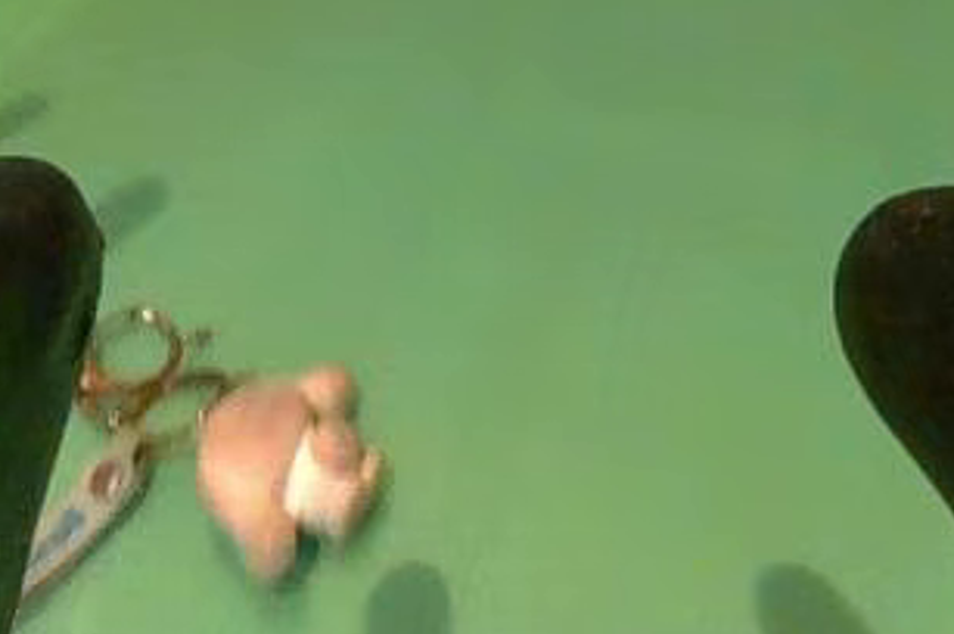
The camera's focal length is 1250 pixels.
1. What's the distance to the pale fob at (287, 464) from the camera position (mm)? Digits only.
257
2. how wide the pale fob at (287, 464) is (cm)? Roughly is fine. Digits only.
3
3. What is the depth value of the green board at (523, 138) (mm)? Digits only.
352
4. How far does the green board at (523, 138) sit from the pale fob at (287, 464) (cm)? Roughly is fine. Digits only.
13
